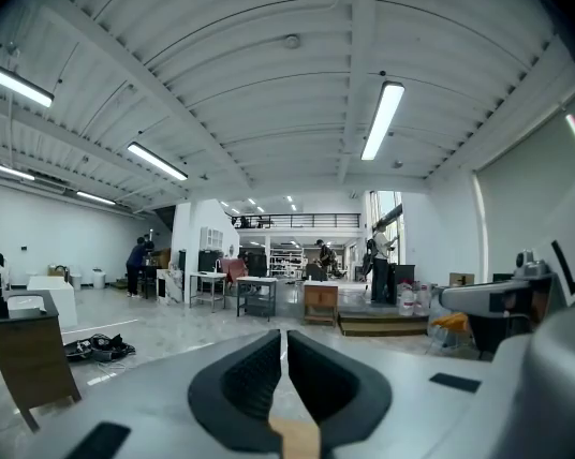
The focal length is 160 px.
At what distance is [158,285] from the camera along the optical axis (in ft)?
10.714

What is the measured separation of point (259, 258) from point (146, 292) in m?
3.307

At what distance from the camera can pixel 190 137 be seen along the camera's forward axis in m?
2.231

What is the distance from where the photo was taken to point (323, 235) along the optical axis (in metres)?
6.445

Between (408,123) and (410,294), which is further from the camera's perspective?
(410,294)

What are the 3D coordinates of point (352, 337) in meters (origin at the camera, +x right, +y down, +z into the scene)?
(1.061, 1.704, 2.171)

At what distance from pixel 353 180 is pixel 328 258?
2.784 metres

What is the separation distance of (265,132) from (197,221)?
10.062 feet

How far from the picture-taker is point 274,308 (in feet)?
10.612

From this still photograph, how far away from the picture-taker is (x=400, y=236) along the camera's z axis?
16.369 feet

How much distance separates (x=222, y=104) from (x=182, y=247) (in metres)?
4.013

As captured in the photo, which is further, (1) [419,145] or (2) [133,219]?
(2) [133,219]

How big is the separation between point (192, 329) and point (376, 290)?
157.47 inches

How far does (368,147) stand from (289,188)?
1988 millimetres

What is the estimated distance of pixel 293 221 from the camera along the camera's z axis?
21.881 ft

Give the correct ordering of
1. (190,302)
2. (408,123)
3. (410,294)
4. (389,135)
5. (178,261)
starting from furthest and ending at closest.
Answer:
(178,261) > (190,302) > (410,294) > (389,135) > (408,123)

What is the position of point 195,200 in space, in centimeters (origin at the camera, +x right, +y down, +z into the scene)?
(-248.2, -84.8, 407.0)

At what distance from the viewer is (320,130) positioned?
2198 mm

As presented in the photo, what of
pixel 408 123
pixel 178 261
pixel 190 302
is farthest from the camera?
pixel 178 261

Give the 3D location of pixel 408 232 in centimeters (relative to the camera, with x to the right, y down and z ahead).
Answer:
(350.6, 0.6, 413.9)

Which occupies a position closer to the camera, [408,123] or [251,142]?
[408,123]

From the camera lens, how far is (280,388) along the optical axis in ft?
3.571

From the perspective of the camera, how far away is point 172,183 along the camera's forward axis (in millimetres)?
3619
